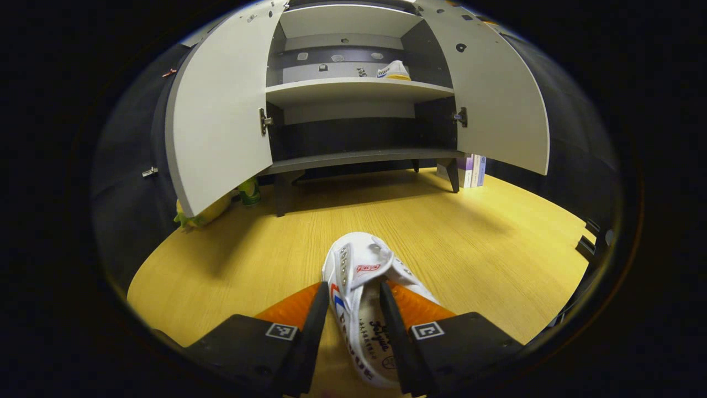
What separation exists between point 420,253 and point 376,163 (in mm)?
531

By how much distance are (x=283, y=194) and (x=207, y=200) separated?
26.9 cm

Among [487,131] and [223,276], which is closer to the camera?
[223,276]

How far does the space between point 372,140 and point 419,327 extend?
63.9 cm

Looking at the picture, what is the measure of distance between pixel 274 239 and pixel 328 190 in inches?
10.96

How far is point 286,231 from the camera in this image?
343mm

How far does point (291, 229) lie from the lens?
0.35 meters

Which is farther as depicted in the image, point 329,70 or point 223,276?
point 329,70

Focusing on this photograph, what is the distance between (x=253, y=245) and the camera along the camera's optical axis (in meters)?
0.30

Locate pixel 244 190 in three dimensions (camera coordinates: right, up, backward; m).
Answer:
(-0.331, 0.035, -0.468)

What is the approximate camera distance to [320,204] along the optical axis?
0.46m

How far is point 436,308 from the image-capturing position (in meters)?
0.09

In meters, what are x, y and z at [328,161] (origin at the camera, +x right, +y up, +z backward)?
(-0.048, 0.092, -0.348)

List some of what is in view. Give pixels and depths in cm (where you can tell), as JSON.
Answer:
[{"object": "wooden floor", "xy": [486, 243], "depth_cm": 23.7}, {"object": "white shoe", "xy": [364, 293]}, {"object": "shoe cabinet", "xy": [353, 88], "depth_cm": 34.9}]

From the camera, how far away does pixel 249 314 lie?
148 mm

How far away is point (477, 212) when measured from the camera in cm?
33.9

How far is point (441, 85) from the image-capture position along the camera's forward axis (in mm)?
369

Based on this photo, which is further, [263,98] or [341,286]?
[263,98]
